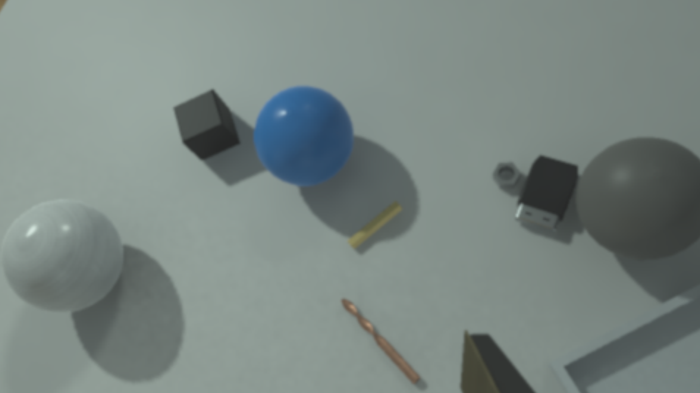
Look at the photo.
Prompt: From the ball near (304, 135), how far is the plug near (546, 192)? (Unit: meters) Tell me briefly.
Response: Roughly 0.130 m in a straight line.

Prompt: How far is the ball near (304, 135) from me, looking through this camera? (Unit: meters) Answer in a sentence.
Response: The depth is 0.317 m.

Prompt: Which would the camera see as farther away: the spot at (325, 56) or the nut near (507, 167)? Tell me briefly.
Response: Probably the spot at (325, 56).

Prompt: Give the depth of the plug near (546, 192) relative to the camera. (Unit: meters) Tell me briefly.
Response: Approximately 0.321 m.

Prompt: Now find how far the spot at (325, 56) is from the nut near (507, 167). (Unit: meters) Tell me briefly.
Response: Approximately 0.141 m.

Prompt: The spot at (131, 37) or the spot at (357, 355), farther from camera? Tell me briefly.
Response: The spot at (131, 37), by depth.

Prompt: Distance from the spot at (144, 204) to the spot at (697, 0)? (Unit: meters) Tell me briefly.
Response: Just about 0.352 m.

Prompt: Give me the range from the camera to the spot at (168, 219). (Unit: meters) Tell me briefly.
Response: Roughly 0.380 m.

